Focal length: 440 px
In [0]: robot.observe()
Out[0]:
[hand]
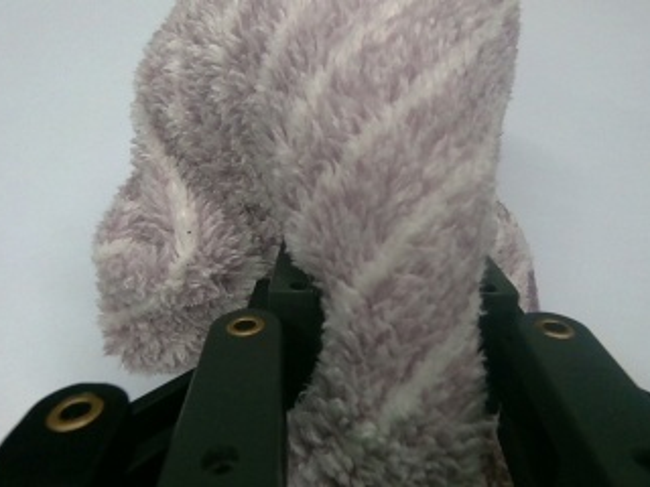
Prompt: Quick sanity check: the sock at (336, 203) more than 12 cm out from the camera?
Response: no

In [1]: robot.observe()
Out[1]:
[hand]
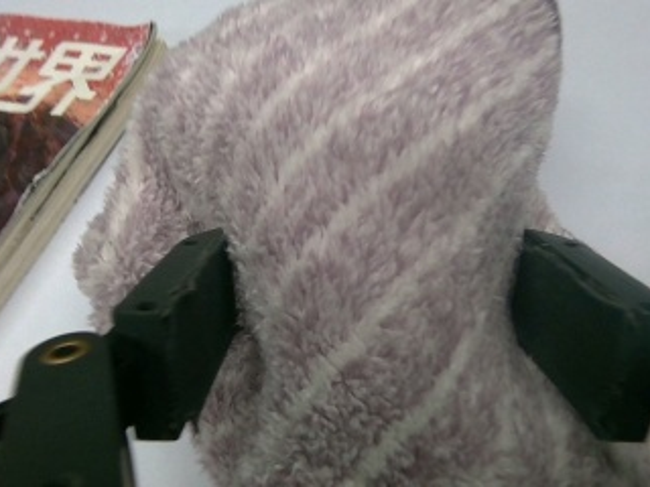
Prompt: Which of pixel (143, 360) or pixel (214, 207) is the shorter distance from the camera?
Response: pixel (143, 360)

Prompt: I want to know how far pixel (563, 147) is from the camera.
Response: ~16.0 cm

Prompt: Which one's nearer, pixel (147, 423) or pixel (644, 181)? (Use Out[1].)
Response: pixel (147, 423)

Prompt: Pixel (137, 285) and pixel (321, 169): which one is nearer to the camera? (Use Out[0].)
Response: pixel (321, 169)

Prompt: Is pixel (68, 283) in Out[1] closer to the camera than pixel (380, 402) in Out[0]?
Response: no

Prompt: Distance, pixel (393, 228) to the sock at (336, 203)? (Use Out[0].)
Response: ~1.1 cm

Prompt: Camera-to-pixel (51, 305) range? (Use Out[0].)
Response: ~14.6 cm

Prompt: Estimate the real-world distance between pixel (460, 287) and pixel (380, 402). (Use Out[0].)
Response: ~2.4 cm

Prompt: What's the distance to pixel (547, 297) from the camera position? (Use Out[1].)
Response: ~8.0 cm

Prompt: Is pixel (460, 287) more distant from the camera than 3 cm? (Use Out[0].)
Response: yes

